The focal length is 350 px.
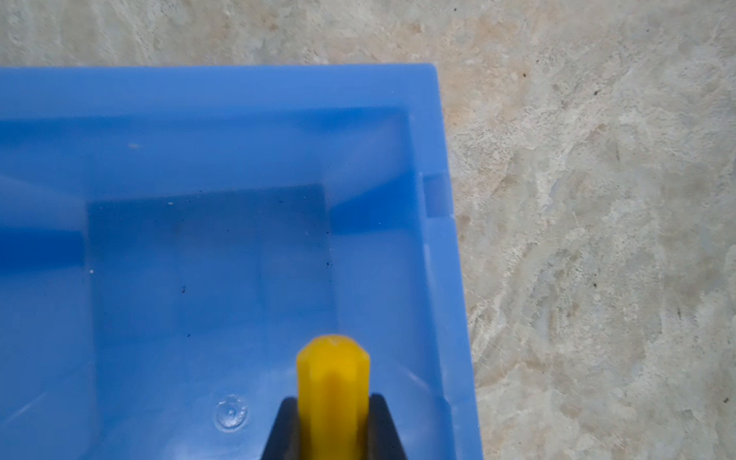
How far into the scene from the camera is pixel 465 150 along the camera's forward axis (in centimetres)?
23.6

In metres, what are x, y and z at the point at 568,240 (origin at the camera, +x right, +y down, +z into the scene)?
(0.136, 0.006, 0.259)

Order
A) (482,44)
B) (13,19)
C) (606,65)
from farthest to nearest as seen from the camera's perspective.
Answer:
(606,65)
(482,44)
(13,19)

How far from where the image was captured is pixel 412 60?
226mm

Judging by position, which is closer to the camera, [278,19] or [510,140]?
[278,19]

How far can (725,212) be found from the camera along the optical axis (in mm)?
306

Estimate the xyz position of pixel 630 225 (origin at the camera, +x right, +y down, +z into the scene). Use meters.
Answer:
(0.188, -0.004, 0.276)

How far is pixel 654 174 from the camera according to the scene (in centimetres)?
28.5

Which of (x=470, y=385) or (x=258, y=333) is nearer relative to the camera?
(x=470, y=385)

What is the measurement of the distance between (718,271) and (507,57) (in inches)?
9.00

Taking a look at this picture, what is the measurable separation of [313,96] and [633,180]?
0.912ft

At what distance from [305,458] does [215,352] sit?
130mm

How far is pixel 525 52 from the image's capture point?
253 millimetres

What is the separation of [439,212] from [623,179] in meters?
0.238

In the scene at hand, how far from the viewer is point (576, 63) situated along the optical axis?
0.873 feet

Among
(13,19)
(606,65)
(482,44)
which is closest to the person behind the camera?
(13,19)

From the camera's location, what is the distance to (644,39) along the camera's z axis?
28.7 cm

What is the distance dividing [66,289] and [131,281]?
0.090 feet

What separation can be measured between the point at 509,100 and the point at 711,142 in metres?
0.184

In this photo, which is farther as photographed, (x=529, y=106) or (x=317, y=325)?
(x=529, y=106)

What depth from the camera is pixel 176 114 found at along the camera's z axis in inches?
3.28

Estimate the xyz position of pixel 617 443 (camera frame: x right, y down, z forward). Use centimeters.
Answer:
(16.8, 13.5, 26.6)

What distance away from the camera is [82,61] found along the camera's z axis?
0.165m
